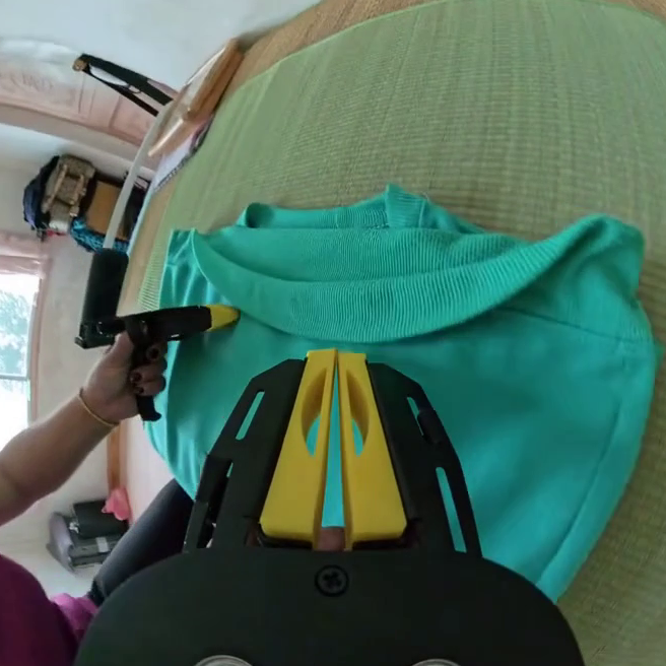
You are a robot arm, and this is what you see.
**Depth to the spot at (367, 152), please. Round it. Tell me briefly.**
The distance from the camera to the spot at (367, 152) is 31 cm.

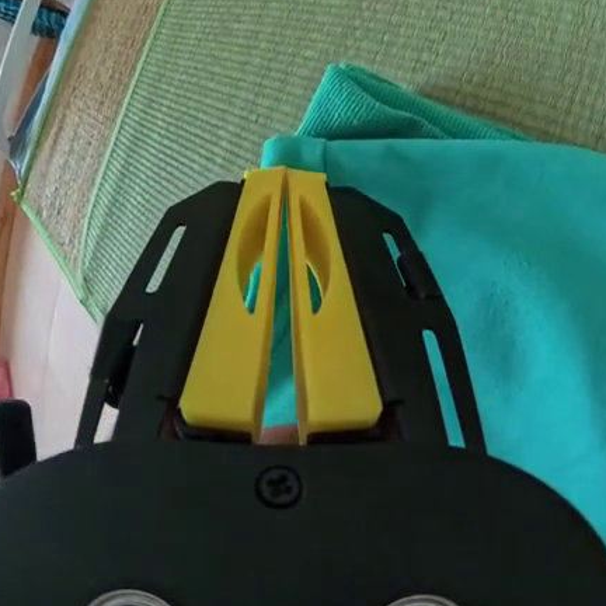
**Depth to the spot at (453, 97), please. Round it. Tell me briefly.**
The distance from the camera to the spot at (453, 97) is 24 cm.

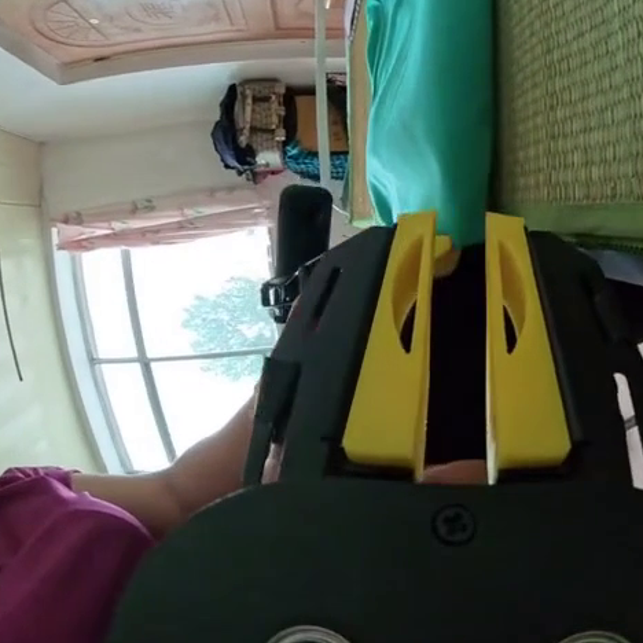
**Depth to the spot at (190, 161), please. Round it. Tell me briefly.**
The distance from the camera to the spot at (190, 161) is 368 cm.

